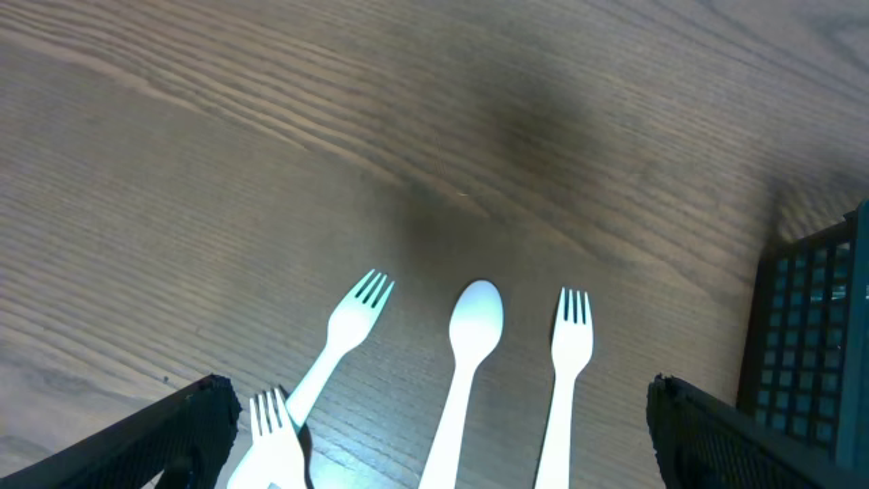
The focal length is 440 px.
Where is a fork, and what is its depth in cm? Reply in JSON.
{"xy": [355, 314], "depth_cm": 27.6}
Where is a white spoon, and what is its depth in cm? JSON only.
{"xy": [478, 313], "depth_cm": 28.3}
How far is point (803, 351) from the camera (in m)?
0.243
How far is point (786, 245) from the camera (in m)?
0.312
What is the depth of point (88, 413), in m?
0.268
